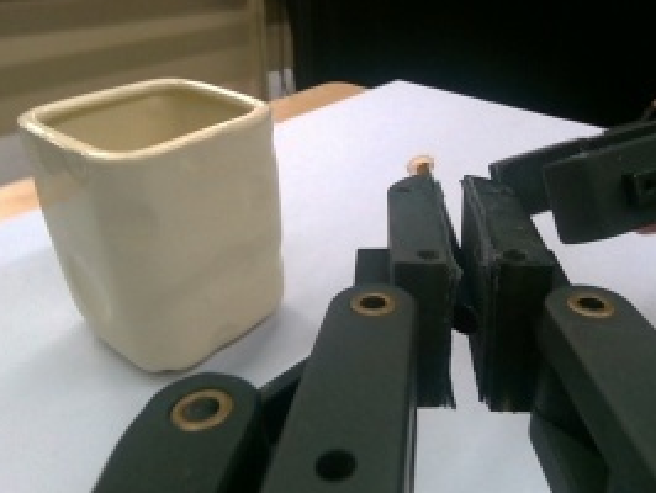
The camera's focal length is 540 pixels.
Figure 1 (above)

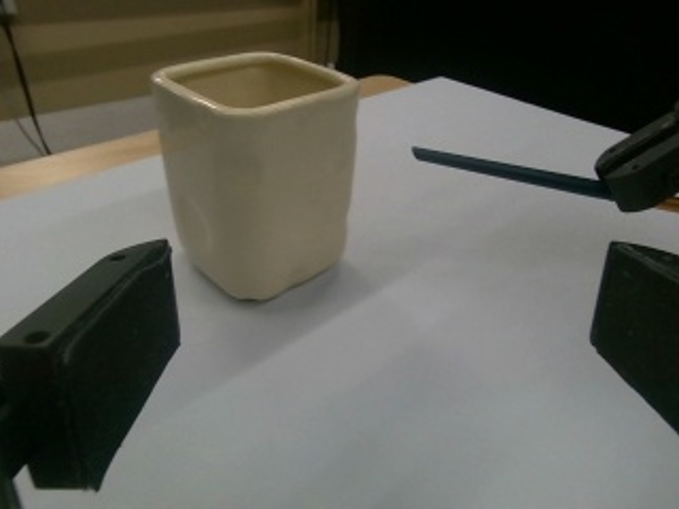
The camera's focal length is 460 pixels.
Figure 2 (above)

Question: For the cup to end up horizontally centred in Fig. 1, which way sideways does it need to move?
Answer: Right

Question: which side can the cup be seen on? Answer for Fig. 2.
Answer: Left

